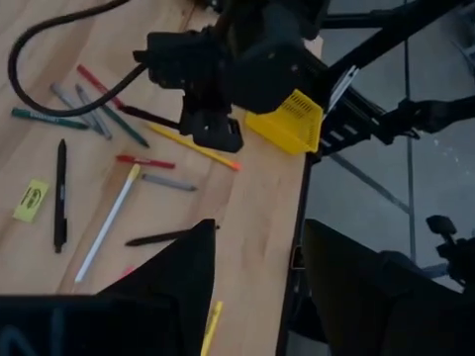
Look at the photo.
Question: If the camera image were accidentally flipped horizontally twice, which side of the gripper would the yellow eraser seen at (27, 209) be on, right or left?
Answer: left

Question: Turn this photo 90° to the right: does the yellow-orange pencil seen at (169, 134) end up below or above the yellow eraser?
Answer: below

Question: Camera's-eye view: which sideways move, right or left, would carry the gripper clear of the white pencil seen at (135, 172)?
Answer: right

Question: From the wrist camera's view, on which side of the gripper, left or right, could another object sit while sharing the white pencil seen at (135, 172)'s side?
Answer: left

